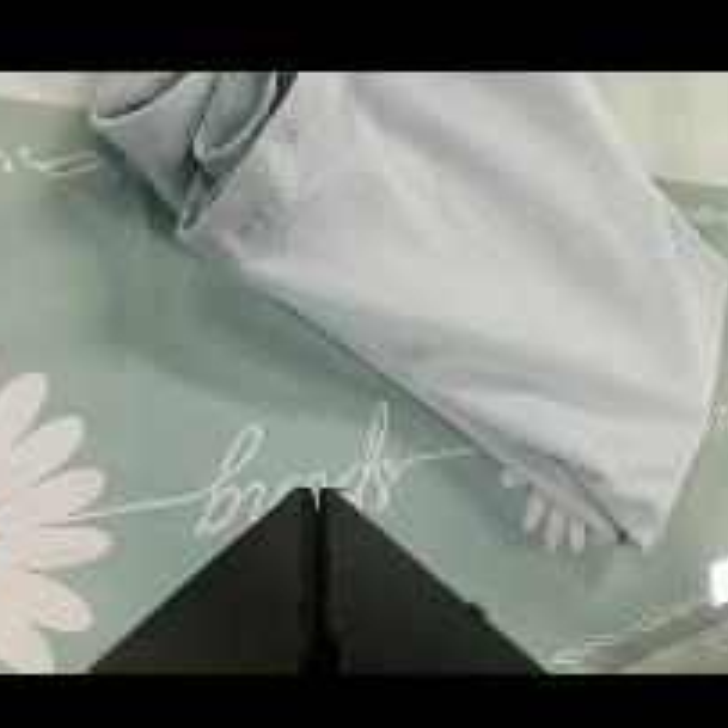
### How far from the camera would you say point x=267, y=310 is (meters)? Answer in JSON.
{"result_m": 0.327}

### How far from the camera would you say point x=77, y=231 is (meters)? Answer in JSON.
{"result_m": 0.280}

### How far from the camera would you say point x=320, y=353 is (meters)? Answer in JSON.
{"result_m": 0.343}

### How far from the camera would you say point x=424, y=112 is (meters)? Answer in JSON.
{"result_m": 0.345}

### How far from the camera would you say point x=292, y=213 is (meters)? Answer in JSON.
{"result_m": 0.307}

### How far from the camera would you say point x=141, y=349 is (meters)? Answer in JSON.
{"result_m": 0.294}

